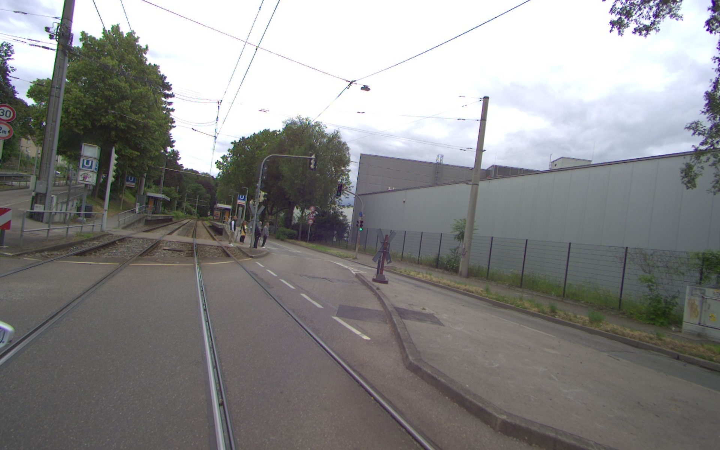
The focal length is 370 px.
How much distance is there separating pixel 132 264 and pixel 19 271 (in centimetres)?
270

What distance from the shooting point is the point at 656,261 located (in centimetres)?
1696

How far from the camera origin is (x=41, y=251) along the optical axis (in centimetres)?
977

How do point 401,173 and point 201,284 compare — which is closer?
point 201,284

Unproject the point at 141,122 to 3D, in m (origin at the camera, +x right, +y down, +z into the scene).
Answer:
(-16.91, -8.34, 28.51)

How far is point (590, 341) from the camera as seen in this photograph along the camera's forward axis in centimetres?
936

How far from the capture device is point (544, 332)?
9.45 meters

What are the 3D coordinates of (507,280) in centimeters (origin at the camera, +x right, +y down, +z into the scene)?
(822, 247, 2092)

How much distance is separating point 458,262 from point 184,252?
1644 centimetres

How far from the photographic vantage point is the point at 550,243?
22.1m

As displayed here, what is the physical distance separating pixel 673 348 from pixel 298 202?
128 feet

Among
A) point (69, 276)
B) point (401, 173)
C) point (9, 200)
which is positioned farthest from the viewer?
point (401, 173)

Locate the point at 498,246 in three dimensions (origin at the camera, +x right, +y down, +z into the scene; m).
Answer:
(9.57, 0.80, 25.88)

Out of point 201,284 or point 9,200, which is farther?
point 9,200

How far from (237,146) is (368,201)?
3261 centimetres

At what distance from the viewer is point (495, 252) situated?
26077 millimetres

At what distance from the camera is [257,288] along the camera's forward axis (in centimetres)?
882

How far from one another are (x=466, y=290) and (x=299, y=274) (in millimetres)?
7895

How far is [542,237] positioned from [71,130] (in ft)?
111

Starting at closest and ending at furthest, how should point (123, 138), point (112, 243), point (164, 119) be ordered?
point (112, 243) < point (123, 138) < point (164, 119)

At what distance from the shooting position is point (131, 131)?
2892 centimetres

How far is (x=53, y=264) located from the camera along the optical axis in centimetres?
824

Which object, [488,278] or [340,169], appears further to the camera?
[340,169]
